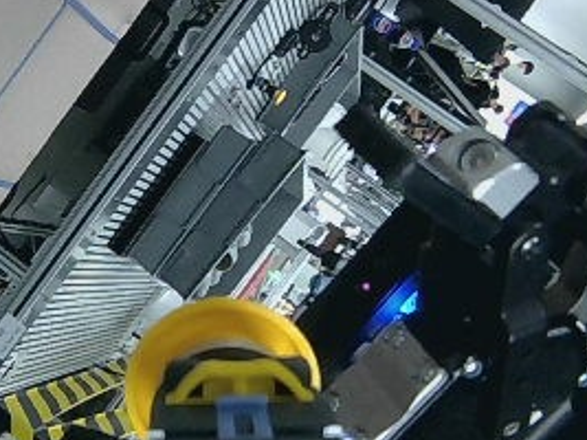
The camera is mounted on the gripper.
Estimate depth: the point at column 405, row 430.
24.2 centimetres
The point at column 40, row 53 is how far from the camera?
114.3 centimetres
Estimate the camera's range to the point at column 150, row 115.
192.8 centimetres
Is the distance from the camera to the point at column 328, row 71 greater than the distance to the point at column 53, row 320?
yep
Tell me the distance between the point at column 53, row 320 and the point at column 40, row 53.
104.5 centimetres
